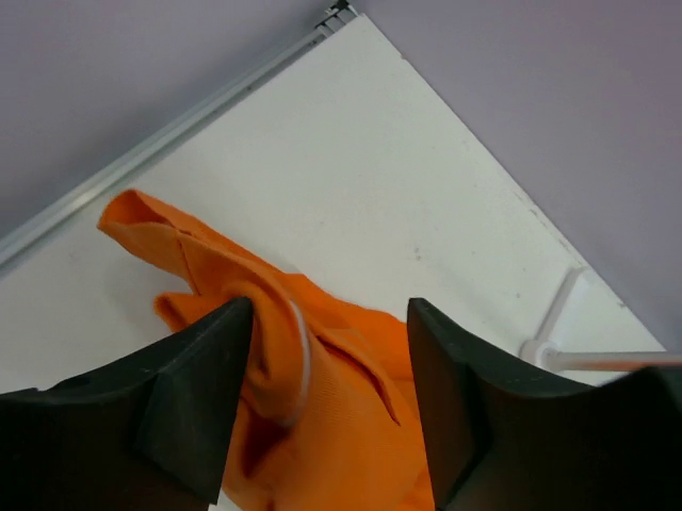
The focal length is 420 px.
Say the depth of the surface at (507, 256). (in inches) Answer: 25.0 inches
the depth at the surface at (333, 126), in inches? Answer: 22.3 inches
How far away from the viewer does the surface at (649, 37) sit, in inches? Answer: 18.0 inches
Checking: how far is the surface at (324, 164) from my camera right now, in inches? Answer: 21.4 inches
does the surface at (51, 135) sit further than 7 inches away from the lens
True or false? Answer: True
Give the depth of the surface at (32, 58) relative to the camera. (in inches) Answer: 11.4 inches
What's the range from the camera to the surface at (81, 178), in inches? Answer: 17.3 inches
